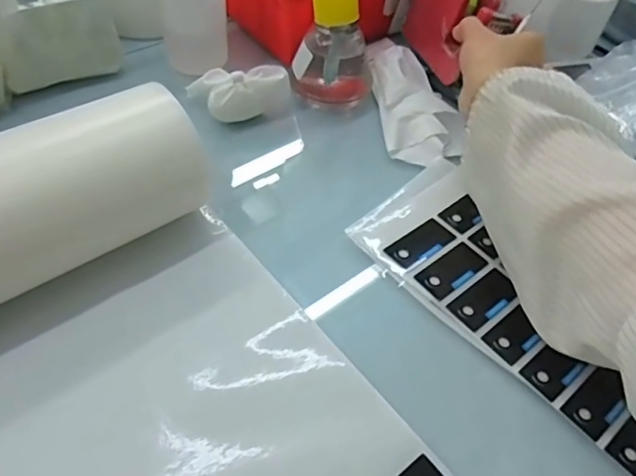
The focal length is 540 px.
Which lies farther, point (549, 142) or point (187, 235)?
point (187, 235)

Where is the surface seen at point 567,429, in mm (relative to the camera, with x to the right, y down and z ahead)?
(159, 122, 345)

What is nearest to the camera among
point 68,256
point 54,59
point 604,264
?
point 604,264

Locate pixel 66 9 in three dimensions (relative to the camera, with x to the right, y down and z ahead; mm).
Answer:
(-218, -198, 468)

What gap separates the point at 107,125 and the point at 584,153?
330 millimetres

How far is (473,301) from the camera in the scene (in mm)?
398

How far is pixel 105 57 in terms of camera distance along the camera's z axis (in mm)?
510

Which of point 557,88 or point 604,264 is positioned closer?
point 604,264

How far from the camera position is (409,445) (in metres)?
0.327

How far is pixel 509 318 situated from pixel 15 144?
14.43 inches

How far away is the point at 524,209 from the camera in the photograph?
355 mm

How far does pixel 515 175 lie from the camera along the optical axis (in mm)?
363

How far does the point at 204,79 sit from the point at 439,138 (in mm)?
224

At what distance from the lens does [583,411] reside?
1.145 ft

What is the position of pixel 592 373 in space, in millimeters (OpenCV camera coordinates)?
(182, 90, 358)

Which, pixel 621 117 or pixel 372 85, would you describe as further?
pixel 372 85

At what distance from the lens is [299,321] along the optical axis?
1.240ft

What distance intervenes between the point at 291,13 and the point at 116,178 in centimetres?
24.1

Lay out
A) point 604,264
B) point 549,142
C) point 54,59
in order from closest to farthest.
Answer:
point 604,264 < point 549,142 < point 54,59

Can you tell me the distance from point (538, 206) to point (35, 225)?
1.131 ft

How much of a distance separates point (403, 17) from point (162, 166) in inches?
13.37

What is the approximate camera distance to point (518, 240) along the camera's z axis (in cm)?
36.7

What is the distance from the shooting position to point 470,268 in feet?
1.370
